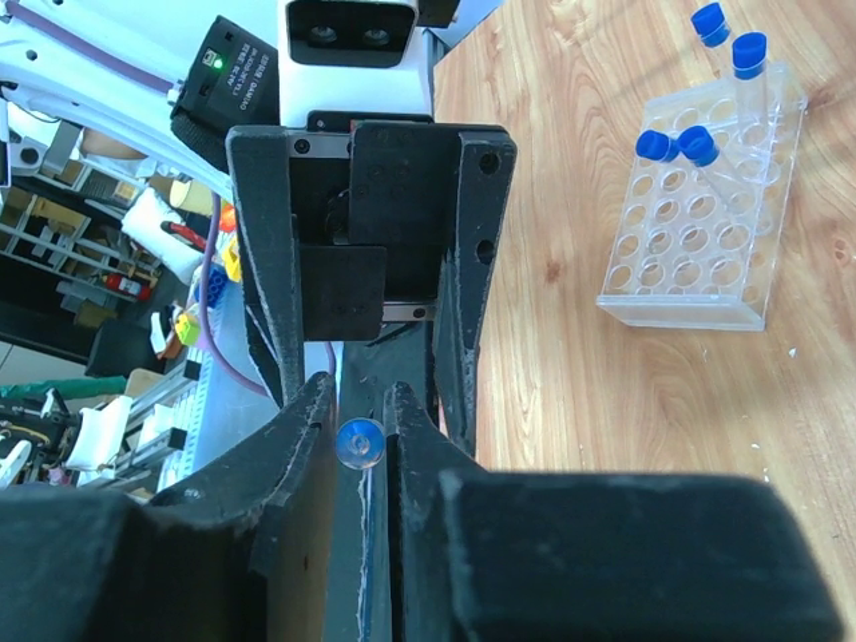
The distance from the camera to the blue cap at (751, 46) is 24.5 cm.
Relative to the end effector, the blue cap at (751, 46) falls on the right.
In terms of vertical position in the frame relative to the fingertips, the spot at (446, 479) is further down.
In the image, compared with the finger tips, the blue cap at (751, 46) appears higher.
